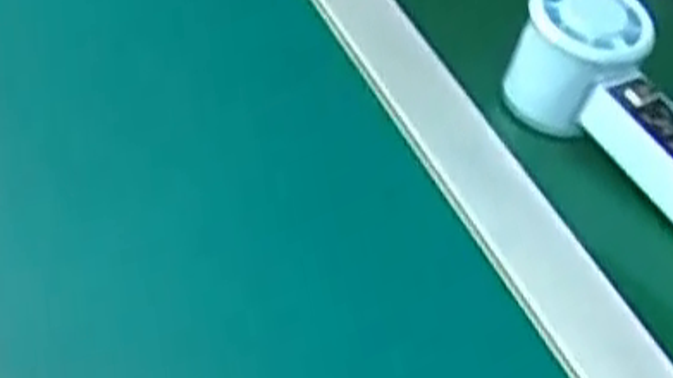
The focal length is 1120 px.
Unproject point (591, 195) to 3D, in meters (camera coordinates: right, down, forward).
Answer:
(0.118, 0.003, 0.524)

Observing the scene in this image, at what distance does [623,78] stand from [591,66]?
0.016 m

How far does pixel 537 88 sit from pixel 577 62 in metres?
0.025

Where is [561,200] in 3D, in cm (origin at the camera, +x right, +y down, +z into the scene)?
(10.6, 0.5, 53.4)

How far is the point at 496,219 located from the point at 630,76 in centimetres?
9.2

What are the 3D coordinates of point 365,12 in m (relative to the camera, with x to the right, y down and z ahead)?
(0.015, -0.092, 0.579)

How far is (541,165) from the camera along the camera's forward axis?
0.537m

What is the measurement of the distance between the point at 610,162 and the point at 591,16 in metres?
0.068

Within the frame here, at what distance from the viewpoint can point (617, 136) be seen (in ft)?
1.655

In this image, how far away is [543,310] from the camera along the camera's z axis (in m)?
0.455

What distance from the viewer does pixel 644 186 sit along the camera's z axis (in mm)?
499

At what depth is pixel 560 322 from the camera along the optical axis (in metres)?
0.451

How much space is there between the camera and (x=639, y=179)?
50.1 cm

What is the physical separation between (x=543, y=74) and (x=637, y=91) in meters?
0.042

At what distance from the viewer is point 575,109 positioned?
51.5 centimetres

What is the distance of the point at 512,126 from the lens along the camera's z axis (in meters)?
0.533

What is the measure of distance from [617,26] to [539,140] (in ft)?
0.216

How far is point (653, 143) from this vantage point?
1.634ft
